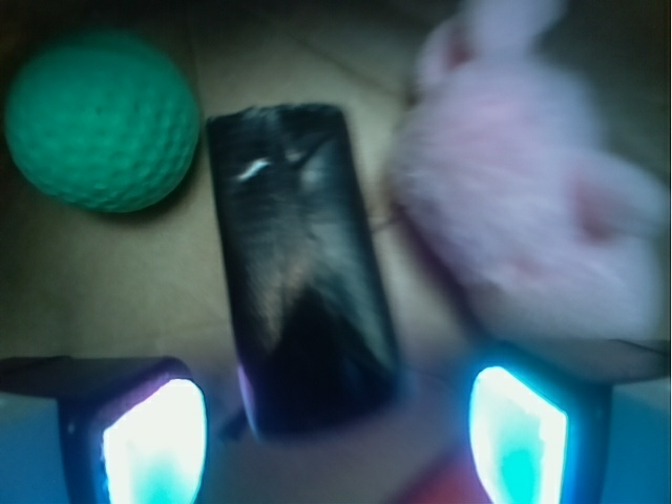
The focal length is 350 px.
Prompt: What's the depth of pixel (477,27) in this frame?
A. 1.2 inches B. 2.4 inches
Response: B.

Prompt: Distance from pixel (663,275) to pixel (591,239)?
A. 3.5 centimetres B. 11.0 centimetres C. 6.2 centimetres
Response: C.

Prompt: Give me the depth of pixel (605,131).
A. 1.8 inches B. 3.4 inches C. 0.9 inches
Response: B.

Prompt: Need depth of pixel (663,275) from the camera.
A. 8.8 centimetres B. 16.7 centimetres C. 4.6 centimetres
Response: A.

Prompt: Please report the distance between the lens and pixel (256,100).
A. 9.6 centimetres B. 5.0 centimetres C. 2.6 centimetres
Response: A.

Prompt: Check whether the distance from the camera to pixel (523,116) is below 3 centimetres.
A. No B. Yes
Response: A.

